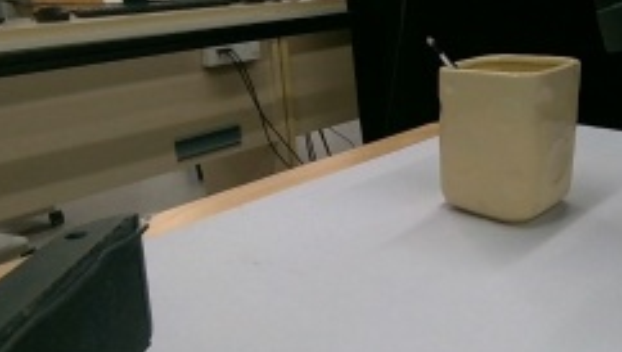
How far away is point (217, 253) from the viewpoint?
1.308 ft

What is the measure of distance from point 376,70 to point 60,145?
0.827m

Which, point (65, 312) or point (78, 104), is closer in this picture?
point (65, 312)

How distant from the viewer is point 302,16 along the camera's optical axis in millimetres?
1388

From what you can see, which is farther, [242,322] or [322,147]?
[322,147]

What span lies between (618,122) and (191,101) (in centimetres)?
106.3

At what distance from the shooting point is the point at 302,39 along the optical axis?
67.57 inches

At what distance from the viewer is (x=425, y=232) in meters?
0.399

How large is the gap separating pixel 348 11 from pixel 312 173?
98.9 cm

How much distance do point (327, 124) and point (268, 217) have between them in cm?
143.0

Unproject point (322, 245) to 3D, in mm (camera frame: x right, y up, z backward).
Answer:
(9, -49, -394)

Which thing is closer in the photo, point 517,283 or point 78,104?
point 517,283

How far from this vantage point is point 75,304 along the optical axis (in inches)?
2.84

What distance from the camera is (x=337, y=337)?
0.947ft

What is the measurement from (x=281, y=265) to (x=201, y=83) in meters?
1.268

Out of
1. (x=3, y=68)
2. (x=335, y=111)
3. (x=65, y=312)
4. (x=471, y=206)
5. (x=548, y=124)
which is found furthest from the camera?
(x=335, y=111)

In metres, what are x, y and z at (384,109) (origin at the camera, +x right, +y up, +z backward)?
(0.211, 0.188, -1.579)

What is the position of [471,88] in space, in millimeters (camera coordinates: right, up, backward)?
(112, 60, -381)

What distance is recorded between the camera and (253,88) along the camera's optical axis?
165.9cm

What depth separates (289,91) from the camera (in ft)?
5.700

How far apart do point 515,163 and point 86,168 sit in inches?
50.55

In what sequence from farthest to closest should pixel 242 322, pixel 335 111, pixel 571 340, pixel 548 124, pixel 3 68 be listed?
pixel 335 111 > pixel 3 68 > pixel 548 124 > pixel 242 322 > pixel 571 340

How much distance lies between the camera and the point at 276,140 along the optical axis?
1756mm
